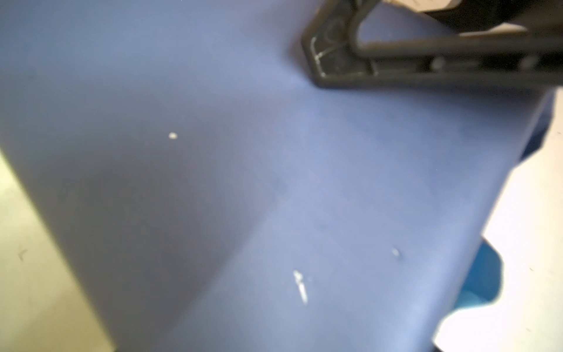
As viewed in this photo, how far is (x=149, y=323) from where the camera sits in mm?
70

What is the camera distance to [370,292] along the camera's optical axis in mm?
71

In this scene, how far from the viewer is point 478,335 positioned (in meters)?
0.103

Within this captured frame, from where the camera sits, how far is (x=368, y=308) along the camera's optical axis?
0.229ft

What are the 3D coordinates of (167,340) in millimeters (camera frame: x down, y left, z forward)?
(50, 37, 63)

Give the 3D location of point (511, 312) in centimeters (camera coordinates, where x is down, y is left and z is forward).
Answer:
(7.1, -12.7, 10.8)

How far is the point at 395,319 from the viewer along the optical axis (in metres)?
0.068

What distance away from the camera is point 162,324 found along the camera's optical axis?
2.54 inches

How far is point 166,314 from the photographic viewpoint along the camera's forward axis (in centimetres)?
7.1

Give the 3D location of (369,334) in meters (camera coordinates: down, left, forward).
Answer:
(0.051, -0.030, 0.068)

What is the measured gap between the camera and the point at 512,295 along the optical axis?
0.111 metres

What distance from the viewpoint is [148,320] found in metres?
0.071
